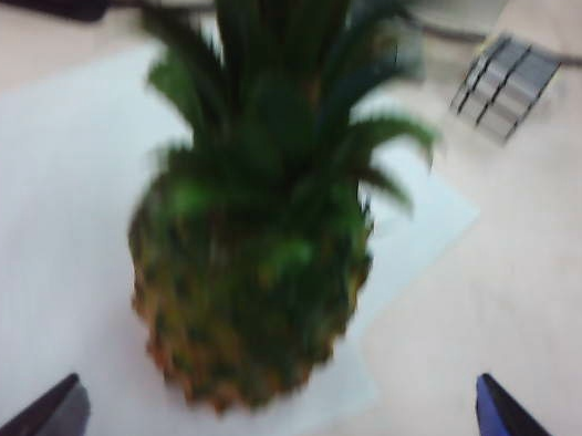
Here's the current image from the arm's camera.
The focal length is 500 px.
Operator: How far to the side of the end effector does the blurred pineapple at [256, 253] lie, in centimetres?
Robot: Left: 1.5 centimeters.
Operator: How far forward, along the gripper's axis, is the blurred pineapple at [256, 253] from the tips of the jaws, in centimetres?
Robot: Approx. 6.4 centimeters.
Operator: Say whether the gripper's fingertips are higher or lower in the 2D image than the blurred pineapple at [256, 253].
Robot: Lower.
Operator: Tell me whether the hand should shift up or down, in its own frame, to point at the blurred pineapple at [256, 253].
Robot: Down.
